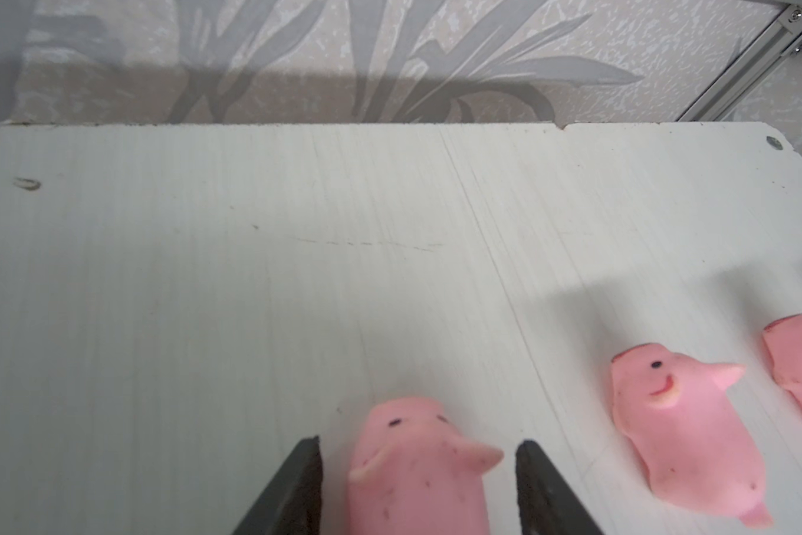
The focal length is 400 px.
Filling the blank in 'the pink pig seen at (x=415, y=489) is to the ___ of the pale-pink pig seen at (x=679, y=420)', which word makes it true, right or left?
left
If I tell someone standing where the camera is to look right of the pale-pink pig seen at (x=679, y=420) to find the pink pig seen at (x=415, y=489), is that correct advice?
no
